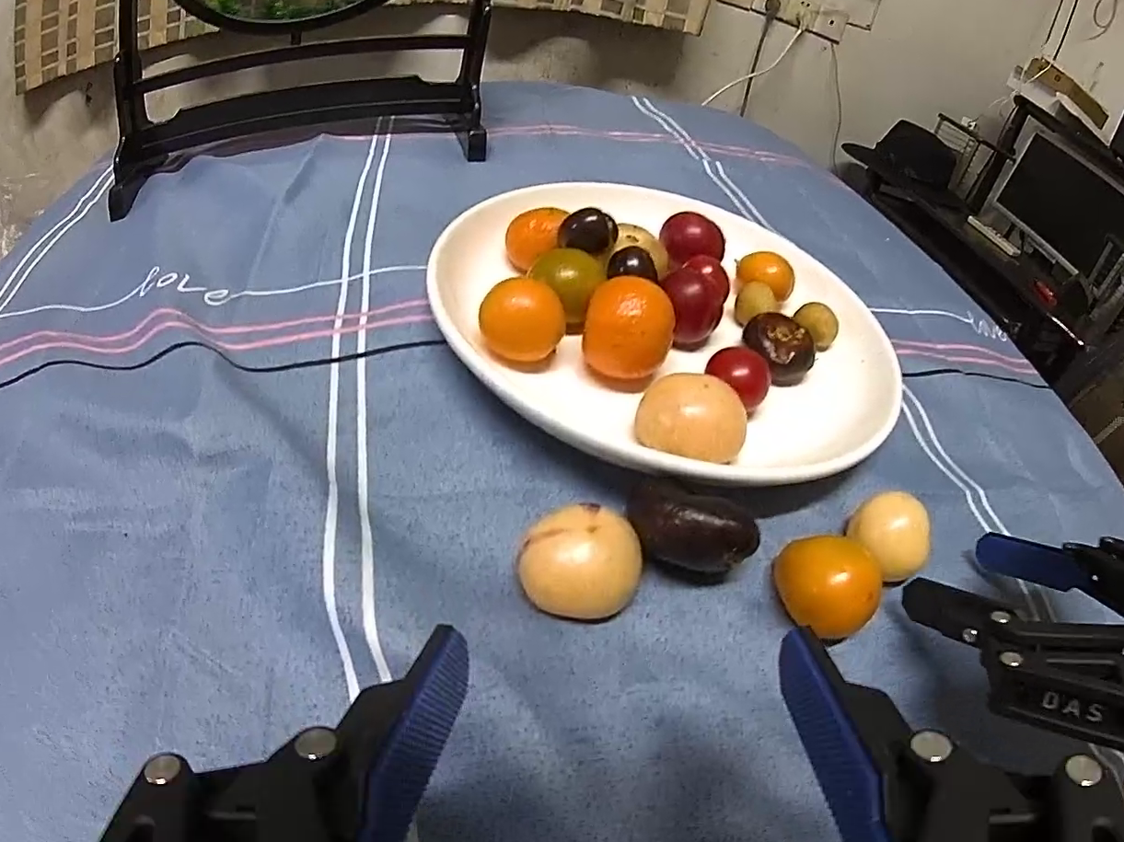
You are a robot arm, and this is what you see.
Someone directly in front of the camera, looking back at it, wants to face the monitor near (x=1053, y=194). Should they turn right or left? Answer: Left.
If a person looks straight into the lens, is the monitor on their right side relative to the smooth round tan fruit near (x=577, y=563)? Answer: No.
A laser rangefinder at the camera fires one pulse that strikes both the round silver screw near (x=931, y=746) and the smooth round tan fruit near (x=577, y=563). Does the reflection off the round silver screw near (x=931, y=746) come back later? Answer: No.
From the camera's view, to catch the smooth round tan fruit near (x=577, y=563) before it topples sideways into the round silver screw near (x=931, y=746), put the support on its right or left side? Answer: Right.
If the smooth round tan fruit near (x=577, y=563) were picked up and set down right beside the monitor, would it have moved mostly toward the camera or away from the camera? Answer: Away from the camera.
